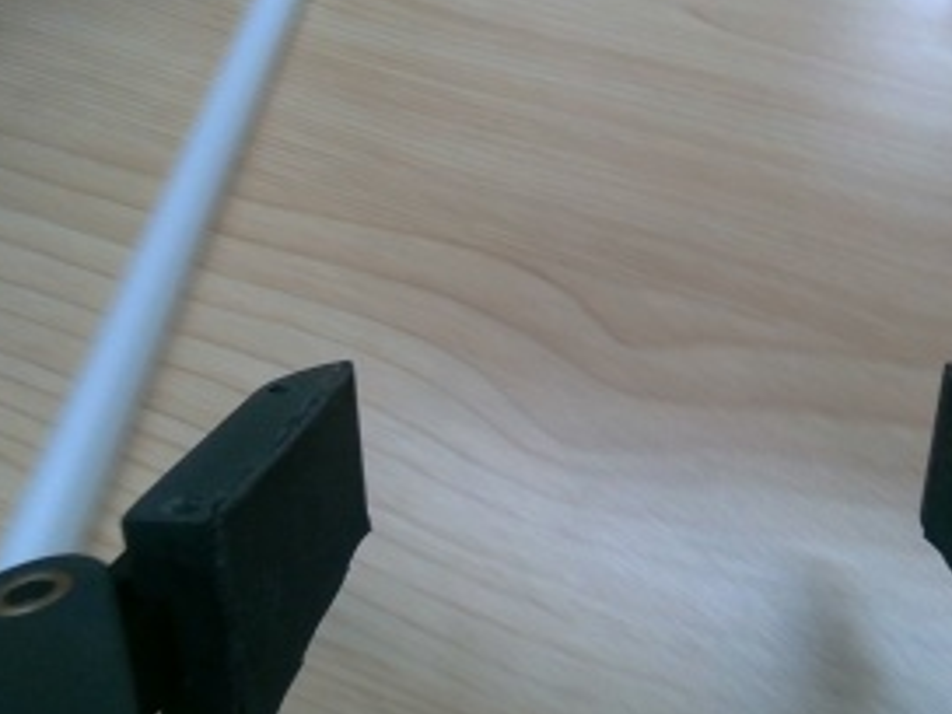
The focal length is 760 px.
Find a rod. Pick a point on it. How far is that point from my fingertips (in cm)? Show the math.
Where the fingertips would meet: pixel (636, 407), depth ≈ 11.2 cm
Rod: pixel (61, 498), depth ≈ 14.6 cm
Ahead = object depth - fingertip depth = 14.6 - 11.2 = 3.4 cm
Right of the fingertips ≈ -10.8 cm
Down from the fingertips ≈ 2.0 cm
Distance = sqrt(ahead^2 + right^2 + down^2) = sqrt(3.4^2 + (-10.8)^2 + 2.0^2) = 11.5 cm
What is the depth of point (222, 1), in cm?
23.1
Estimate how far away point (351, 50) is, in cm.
21.3
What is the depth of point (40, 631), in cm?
5.5
